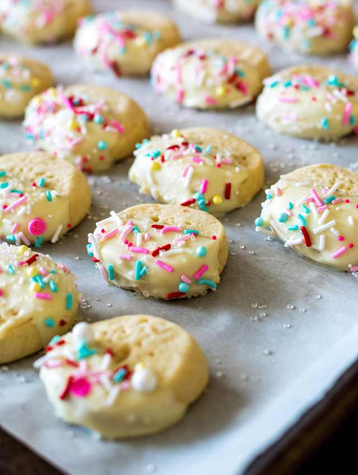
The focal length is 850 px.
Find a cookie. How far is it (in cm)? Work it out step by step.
Pixel: (124, 375)
Edge pixels: (43, 380), (206, 368)
Apparent span = √((206 − 43)² + (380 − 368)²) = 163 px
True span ≈ 4.6 cm
Depth = focal length × true span ÷ apparent span = 850 × 4.6 ÷ 163 = 24.0 cm
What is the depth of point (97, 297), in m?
0.284
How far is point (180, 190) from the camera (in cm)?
31.4
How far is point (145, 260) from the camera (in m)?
0.276
